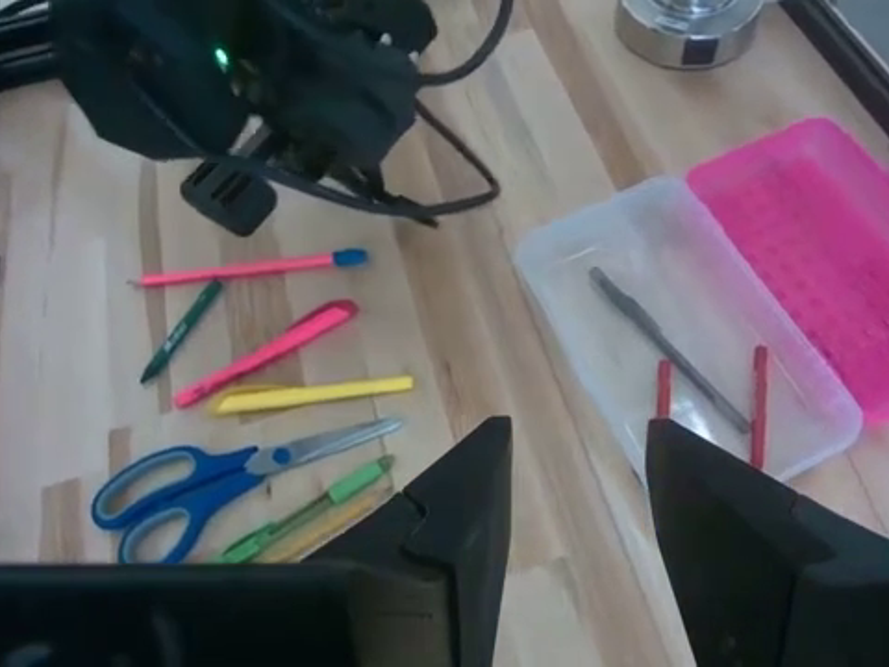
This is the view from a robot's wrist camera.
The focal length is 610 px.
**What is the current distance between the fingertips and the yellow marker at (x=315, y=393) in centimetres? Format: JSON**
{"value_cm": 33.0}

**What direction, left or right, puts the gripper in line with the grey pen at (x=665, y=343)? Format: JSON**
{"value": "right"}

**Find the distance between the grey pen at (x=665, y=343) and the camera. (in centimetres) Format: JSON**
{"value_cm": 40.7}

